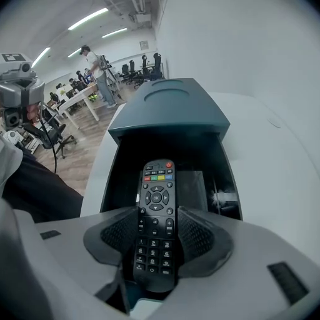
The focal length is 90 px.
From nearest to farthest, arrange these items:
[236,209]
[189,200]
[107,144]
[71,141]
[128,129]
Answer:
[236,209]
[128,129]
[189,200]
[107,144]
[71,141]

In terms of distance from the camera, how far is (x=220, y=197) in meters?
0.099

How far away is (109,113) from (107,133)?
244.9 centimetres

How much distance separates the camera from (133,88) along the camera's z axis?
3.004 m

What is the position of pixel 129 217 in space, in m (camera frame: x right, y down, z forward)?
(-0.029, 0.056, 0.081)

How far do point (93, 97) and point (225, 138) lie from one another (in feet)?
15.452

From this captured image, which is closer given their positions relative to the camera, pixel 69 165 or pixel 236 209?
pixel 236 209

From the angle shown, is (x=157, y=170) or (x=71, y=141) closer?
(x=157, y=170)

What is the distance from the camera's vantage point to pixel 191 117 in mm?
103

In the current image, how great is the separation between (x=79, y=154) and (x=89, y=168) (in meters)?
0.528

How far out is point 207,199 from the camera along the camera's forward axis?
0.138 m

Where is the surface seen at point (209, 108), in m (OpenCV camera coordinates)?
(0.068, -0.070, 0.112)

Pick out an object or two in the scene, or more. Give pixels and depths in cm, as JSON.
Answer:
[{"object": "remote control", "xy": [156, 219], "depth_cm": 9.5}]

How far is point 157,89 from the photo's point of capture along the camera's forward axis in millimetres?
178

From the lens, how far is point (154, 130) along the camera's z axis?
0.354 ft

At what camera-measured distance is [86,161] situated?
127.4 centimetres

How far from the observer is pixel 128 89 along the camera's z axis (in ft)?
10.114

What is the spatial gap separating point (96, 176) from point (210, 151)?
0.197 m
